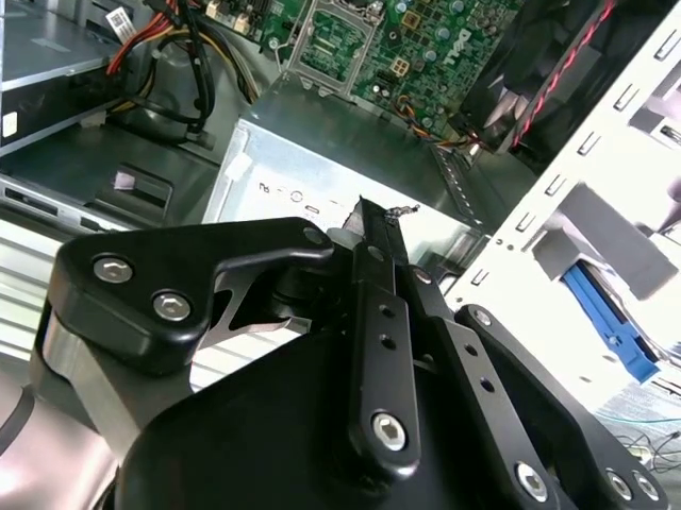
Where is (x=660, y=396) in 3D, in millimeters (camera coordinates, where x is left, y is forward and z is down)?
(-1327, 1721, 598)

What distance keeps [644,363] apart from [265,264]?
0.946ft

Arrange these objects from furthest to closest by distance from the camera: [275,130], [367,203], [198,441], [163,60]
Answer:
[163,60]
[275,130]
[367,203]
[198,441]

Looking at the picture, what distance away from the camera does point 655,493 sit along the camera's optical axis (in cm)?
7.7

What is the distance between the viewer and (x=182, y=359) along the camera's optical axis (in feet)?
0.240

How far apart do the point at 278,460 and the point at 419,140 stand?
0.311 metres

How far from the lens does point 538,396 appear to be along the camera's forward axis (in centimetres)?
9.4

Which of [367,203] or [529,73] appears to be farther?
[529,73]

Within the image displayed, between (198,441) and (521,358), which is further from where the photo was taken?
(521,358)

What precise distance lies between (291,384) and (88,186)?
0.790ft

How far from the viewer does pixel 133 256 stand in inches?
3.14

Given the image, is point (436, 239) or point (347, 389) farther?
point (436, 239)

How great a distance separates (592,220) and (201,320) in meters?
0.358

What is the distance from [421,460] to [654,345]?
297 mm

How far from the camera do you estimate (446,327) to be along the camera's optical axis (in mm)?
98

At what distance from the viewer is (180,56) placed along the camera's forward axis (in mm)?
321

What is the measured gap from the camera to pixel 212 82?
32.5 cm

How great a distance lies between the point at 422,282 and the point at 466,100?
190 mm

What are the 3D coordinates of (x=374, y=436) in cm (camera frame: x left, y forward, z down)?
(-0.5, 6.2, 2.7)

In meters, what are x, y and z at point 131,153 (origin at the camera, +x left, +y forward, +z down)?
(0.161, 0.324, -0.077)

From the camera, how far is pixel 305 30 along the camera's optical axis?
289mm

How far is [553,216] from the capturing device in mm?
387

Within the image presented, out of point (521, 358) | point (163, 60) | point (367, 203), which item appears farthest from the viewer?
point (163, 60)
